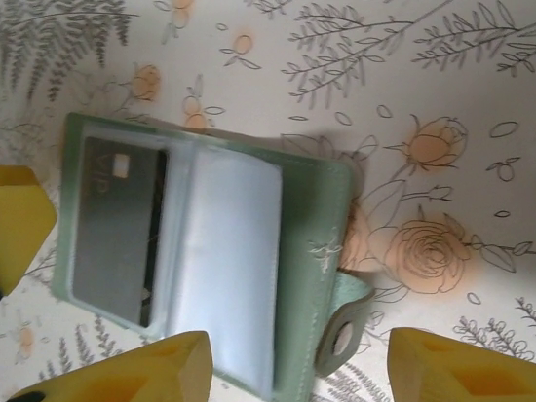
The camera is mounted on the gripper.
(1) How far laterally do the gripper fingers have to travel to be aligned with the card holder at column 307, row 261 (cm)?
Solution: right: 0.4 cm
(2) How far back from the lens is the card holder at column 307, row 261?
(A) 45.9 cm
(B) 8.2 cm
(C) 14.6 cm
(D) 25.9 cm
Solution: (C)
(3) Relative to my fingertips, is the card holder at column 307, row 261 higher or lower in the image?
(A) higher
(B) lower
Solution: (A)
